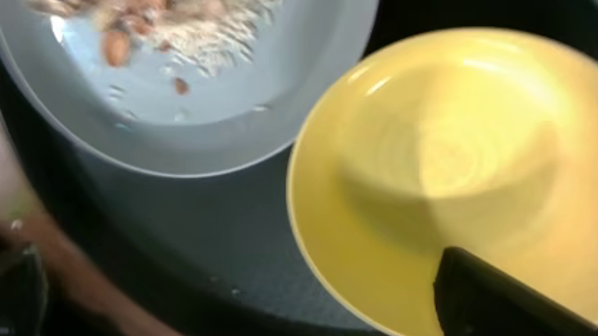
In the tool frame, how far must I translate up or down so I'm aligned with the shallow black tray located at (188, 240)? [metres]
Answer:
down 0.103 meters
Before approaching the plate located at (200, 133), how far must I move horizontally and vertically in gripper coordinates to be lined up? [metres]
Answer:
left 0.020 meters, down 0.039 meters
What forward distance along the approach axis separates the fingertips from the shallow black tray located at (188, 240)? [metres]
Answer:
about 0.124 meters
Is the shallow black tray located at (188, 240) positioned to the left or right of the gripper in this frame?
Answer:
left
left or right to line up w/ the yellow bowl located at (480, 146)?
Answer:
right
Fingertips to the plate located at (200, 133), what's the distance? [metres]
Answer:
about 0.138 meters
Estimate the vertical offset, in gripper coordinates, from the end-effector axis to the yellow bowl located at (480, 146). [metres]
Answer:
down 0.026 meters
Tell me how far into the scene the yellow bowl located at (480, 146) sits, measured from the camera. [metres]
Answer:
about 0.194 meters
